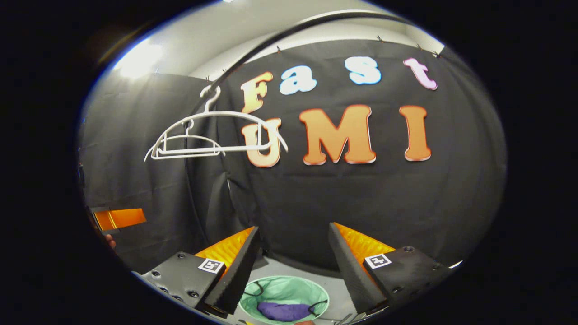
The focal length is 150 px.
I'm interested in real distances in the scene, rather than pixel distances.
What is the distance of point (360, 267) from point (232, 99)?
4.124 feet

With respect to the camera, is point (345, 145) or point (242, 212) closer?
point (345, 145)

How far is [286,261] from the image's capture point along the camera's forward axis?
100.1 cm

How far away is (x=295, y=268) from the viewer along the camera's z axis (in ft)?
3.17

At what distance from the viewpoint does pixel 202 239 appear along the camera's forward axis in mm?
829

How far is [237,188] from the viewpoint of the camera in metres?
1.10

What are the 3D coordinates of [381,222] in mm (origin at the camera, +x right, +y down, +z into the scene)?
(514, 362, 645)

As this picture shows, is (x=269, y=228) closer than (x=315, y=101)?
No

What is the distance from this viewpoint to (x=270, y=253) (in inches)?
41.83

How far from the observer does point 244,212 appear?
1116 millimetres

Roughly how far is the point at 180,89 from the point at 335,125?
4.083 feet

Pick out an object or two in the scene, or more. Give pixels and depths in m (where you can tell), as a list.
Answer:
- wall (406, 203): 0.577 m
- rail (271, 40)
- floor (288, 271): 0.942 m
- clothes (283, 311)
- hangers (203, 135)

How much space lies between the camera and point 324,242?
81.5 cm

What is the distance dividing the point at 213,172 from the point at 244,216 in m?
0.49

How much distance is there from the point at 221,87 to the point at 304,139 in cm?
100.2

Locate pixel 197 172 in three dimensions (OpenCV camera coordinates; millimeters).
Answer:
(-707, 58, 940)

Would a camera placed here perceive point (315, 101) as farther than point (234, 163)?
No

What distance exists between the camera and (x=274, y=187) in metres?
0.93
